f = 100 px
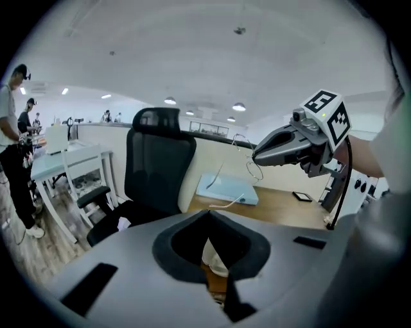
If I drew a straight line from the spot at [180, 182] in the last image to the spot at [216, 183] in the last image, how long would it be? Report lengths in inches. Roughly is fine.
9

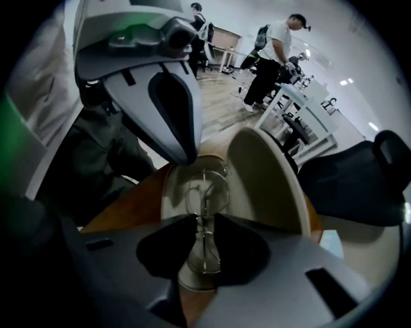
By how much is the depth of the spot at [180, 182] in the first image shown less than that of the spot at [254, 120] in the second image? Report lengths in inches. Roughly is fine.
35

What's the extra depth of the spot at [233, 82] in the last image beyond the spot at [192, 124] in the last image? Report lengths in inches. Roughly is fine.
78

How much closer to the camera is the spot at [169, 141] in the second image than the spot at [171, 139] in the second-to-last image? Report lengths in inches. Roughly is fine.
19

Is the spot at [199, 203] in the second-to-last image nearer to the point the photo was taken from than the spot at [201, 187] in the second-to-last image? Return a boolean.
true

